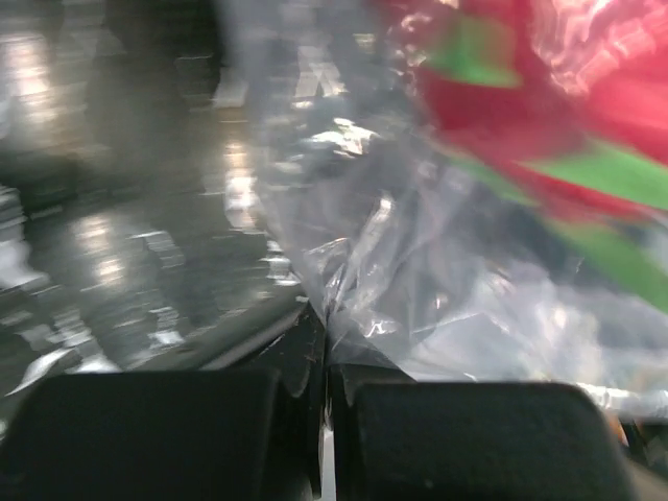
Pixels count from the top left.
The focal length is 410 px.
(1) What's the as-the-crow-flies distance from the surface at (470, 203) to the surface at (96, 213)?
Solution: Looks like 153mm.
(2) What's the as-the-crow-flies distance from the surface at (514, 90) to the surface at (296, 344)?
Solution: Looks like 103mm.
(3) What's the as-the-crow-flies distance from the surface at (195, 54) to the surface at (232, 349)?
Solution: Looks like 163mm.
(4) Compared with the surface at (296, 344), is the surface at (470, 203) closer to the camera? Reply YES or NO.
Solution: NO
(5) Check whether the distance from the camera to the surface at (232, 349) is below 100mm. Reply YES or NO.
Solution: NO
(6) In this picture, how far from the camera is the surface at (430, 362)?
Solution: Its depth is about 175mm.
